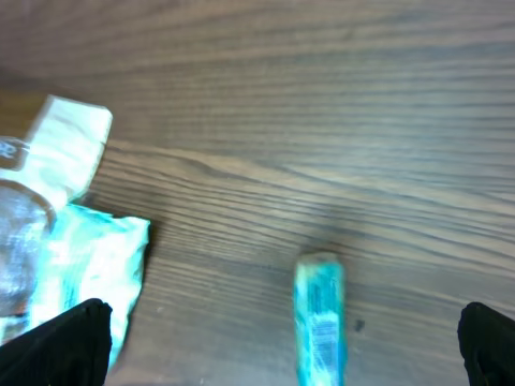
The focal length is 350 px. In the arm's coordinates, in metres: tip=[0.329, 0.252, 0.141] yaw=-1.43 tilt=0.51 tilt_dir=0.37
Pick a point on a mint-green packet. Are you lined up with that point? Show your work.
Mint-green packet: pixel (319, 278)
Going straight down, the gripper lands at: (316, 268)
Offset right in the picture ≈ 0.001 m
Offset up in the picture ≈ -0.004 m
Picture right, in the arm's axes = (cos(yaw), sin(yaw)) = (cos(-1.43), sin(-1.43)) = (0.140, -0.990)
Picture up, in the arm's axes = (-sin(yaw), cos(yaw)) = (0.990, 0.140)
Move = offset right * picture right + offset up * picture up = 0.001 * (0.140, -0.990) + (-0.004) * (0.990, 0.140) = (-0.004, -0.002) m
Target = tip + move = (0.329, 0.252) + (-0.004, -0.002) = (0.325, 0.250) m
Length of the move = sqrt((-0.004)^2 + (-0.002)^2) = 0.004 m
Lined up (within 0.02 m)? 0.004 < 0.02, so yes
